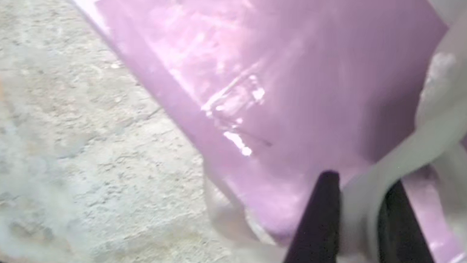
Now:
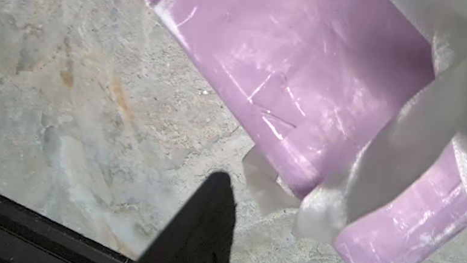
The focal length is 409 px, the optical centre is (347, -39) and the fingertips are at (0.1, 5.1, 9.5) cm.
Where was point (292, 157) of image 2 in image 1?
[262, 182]
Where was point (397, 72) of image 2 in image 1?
[415, 79]
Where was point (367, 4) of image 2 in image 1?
out of view
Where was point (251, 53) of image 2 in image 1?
[210, 47]
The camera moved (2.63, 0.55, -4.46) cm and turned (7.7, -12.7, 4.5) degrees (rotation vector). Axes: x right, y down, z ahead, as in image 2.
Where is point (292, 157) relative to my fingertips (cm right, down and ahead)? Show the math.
Same point in image 1: (262, 182)
Lens distortion: small
With the camera's turn undone = (262, 182) rotated by (-7.7, 12.7, -4.5) degrees = (372, 257)
Disparity in y = 257 − 157 = 100 px
Pixels from centre = 257 − (-39) = 296 px
Depth = (focal length × move down − pixels from centre × move ahead) / disparity = (409 × 0.55 − 296 × (-4.46)) / 100 = (224.95 − (-1320.16)) / 100 = 1545.11 / 100 = 15.5 cm
Right of the camera ≈ -2.1 cm
Down from the camera ≈ 6.9 cm
Offset = (right, down, depth) − fingertips = (-2.1, 6.9, 15.5) − (0.1, 5.1, 9.5) = (-2.2, 1.8, 6.0) cm
If I closed now, would that point be between the fingertips? no
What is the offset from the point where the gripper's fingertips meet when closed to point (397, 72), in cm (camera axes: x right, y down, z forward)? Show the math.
Same point in image 1: (415, 79)
Lens distortion: small
With the camera's turn undone = (415, 79) rotated by (-7.7, 12.7, -4.5) degrees = (533, 142)
Disparity in x = 533 − 397 = 136 px
Pixels from centre = 533 − 347 = 186 px
Depth = (focal length × move right − pixels from centre × move ahead) / disparity = (409 × 2.63 − 186 × (-4.46)) / 136 = (1075.67 − (-829.56)) / 136 = 1905.23 / 136 = 14.0 cm
Right of the camera ≈ 1.7 cm
Down from the camera ≈ 3.5 cm
Offset = (right, down, depth) − fingertips = (1.7, 3.5, 14.0) − (0.1, 5.1, 9.5) = (1.6, -1.6, 4.5) cm
If I closed now, would that point be between the fingertips? no
